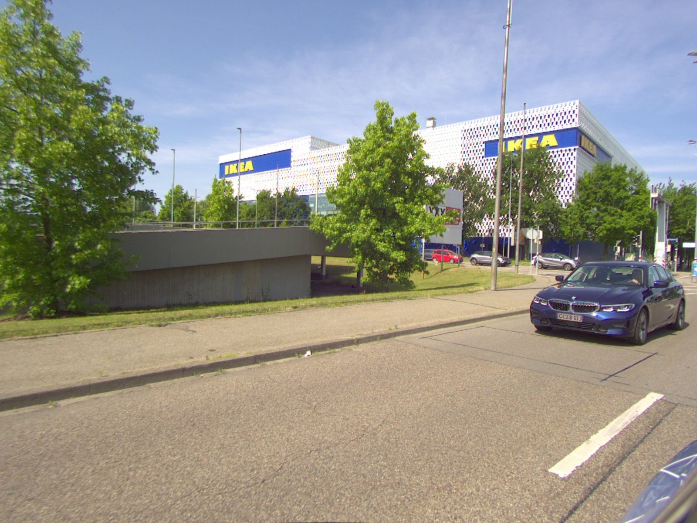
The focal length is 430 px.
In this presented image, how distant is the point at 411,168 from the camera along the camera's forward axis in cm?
1872

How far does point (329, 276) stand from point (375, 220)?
21900 millimetres

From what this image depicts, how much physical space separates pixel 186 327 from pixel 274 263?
12.5 meters

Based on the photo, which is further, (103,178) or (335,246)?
(335,246)

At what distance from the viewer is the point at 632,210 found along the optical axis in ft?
209

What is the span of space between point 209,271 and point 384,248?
7.33 metres

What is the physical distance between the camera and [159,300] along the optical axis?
1567cm

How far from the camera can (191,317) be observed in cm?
797

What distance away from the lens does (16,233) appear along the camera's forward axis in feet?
29.8

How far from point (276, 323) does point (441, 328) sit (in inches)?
129

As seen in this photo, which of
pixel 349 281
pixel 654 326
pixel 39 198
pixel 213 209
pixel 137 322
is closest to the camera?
pixel 137 322

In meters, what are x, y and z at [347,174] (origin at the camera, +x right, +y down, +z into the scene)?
(-0.06, -3.86, 19.99)

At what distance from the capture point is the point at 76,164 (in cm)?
943

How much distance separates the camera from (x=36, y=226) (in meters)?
9.84

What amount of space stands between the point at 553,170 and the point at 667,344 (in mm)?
72334

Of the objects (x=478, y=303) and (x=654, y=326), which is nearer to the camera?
(x=654, y=326)

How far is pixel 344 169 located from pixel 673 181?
7442cm

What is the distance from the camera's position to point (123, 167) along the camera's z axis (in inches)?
405

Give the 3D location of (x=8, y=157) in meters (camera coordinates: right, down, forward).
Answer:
(-6.97, -2.04, 8.49)

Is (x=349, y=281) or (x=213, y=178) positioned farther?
(x=213, y=178)

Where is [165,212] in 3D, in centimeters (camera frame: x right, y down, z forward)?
(-3071, -798, 7085)

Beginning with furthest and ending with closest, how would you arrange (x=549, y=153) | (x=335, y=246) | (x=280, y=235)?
(x=549, y=153) → (x=335, y=246) → (x=280, y=235)

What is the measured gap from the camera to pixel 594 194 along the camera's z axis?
66.1m
